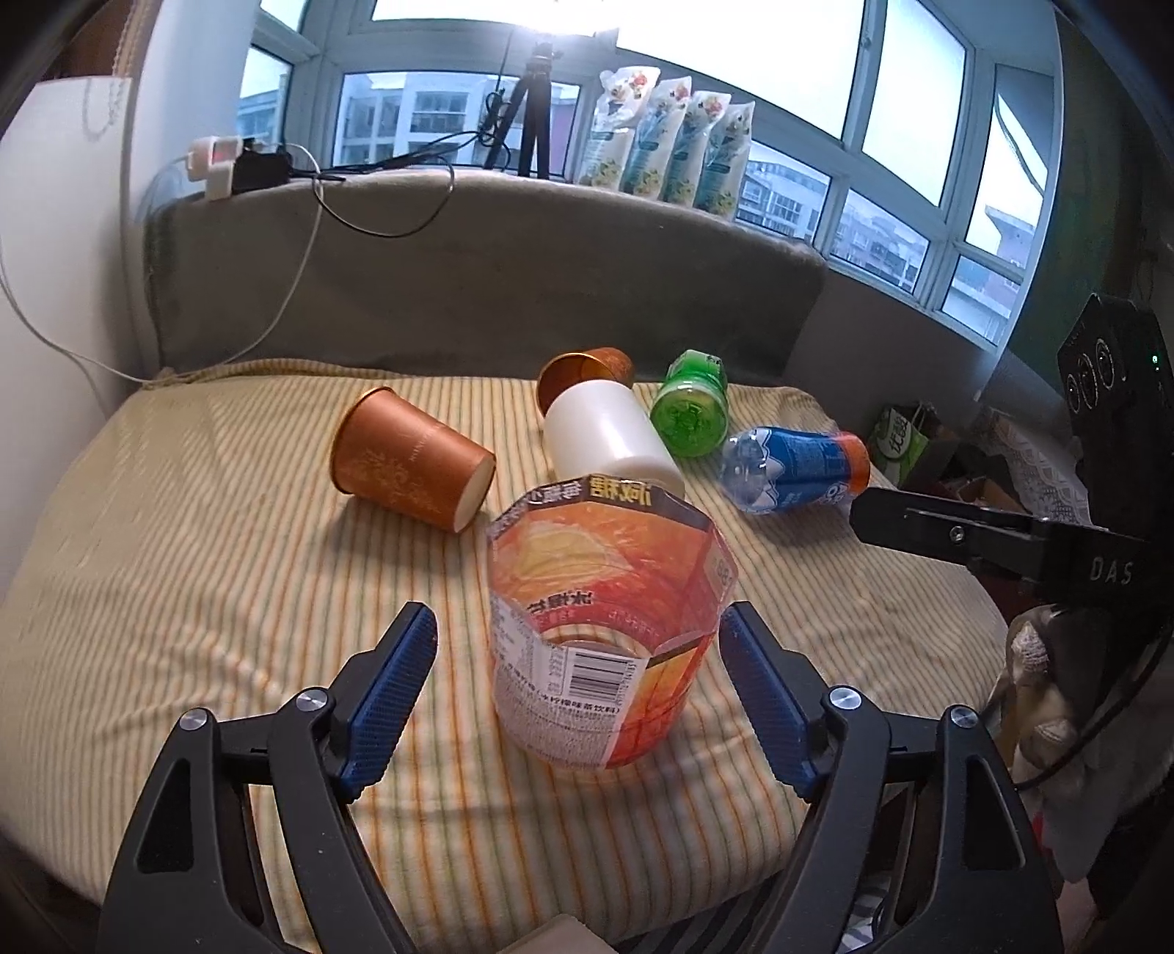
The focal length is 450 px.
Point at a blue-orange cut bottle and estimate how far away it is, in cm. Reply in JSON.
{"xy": [793, 470], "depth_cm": 29.3}
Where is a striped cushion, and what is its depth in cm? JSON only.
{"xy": [221, 558], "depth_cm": 20.6}
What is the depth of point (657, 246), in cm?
43.7
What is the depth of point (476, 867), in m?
0.124
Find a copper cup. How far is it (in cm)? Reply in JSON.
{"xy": [412, 459], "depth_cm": 23.3}
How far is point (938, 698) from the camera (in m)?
0.203
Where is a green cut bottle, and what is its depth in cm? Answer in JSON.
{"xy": [690, 412], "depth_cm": 34.9}
